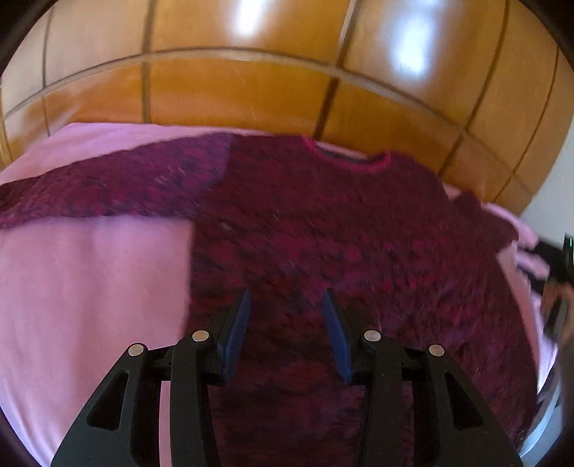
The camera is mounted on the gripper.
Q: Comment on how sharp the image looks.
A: The image is somewhat soft and grainy, with fine details blurred.
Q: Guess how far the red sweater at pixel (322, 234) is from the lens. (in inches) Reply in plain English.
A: Its depth is about 7.1 inches.
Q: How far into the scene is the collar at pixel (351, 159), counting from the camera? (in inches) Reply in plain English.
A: Somewhere near 12.1 inches.
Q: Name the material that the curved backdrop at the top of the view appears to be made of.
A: Glossy brown wood or wood-look panels
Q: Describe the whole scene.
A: A dark maroon long-sleeved garment is spread out on a pale pink surface, with its sleeves reaching out to both sides. Shiny brown panels curve behind it, and black gripper fingers with silver screws extend up from the bottom edge. Part of another dark device is visible at the right edge.
